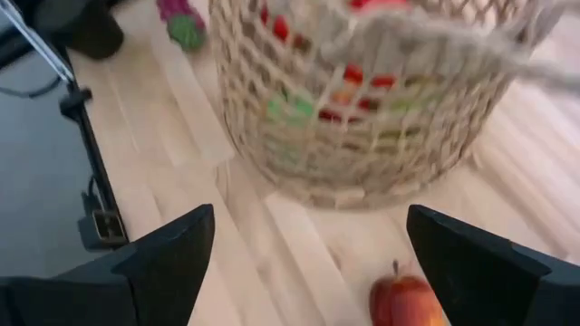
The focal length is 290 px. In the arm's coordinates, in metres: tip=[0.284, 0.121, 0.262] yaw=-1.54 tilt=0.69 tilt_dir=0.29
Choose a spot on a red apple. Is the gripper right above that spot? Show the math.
Red apple: pixel (406, 303)
Where the gripper would land: (341, 245)
Gap right in the picture ≈ 0.061 m
Gap up in the picture ≈ -0.057 m
Picture right, in the arm's axes = (cos(yaw), sin(yaw)) = (cos(-1.54), sin(-1.54)) = (0.031, -1.000)
Picture up, in the arm's axes = (-sin(yaw), cos(yaw)) = (1.000, 0.031)
Move = gap right * picture right + gap up * picture up = 0.061 * (0.031, -1.000) + (-0.057) * (1.000, 0.031) = (-0.055, -0.063) m
New position = tip + move = (0.284, 0.121) + (-0.055, -0.063) = (0.229, 0.058) m
Distance to move = sqrt((-0.055)^2 + (-0.063)^2) = 0.084 m
Lined up (within 0.02 m)? 0.084 >= 0.02, so no
